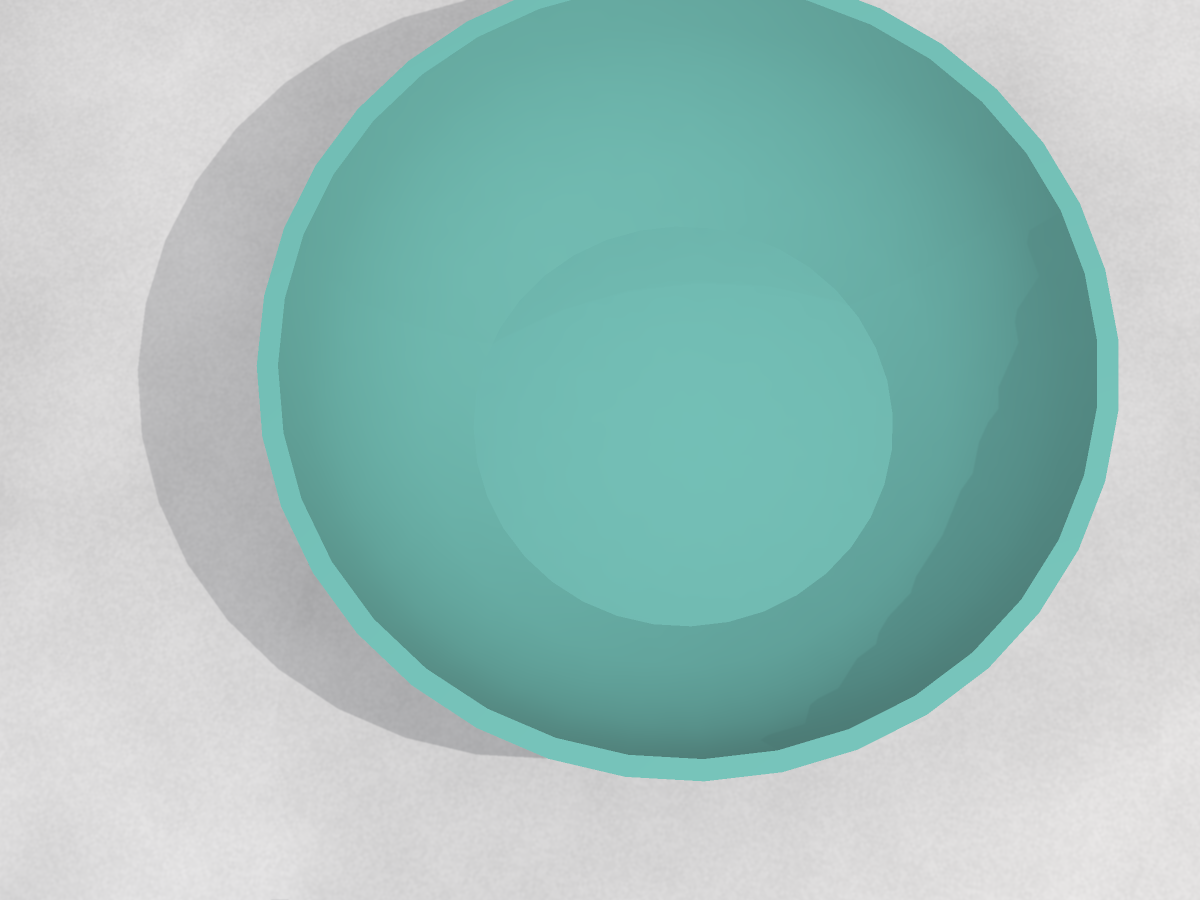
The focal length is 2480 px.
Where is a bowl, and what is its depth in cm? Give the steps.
Position in the image: (688, 378)
Edge pixels: (259, 390), (1117, 390)
Apparent size = 1117 − 259 = 858 px
Actual size ≈ 12.0 cm
Depth = focal length × actual size / apparent size = 2480 × 12.0 / 858 = 34.7 cm
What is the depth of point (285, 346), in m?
0.352
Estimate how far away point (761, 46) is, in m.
0.373
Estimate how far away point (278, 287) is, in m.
0.353
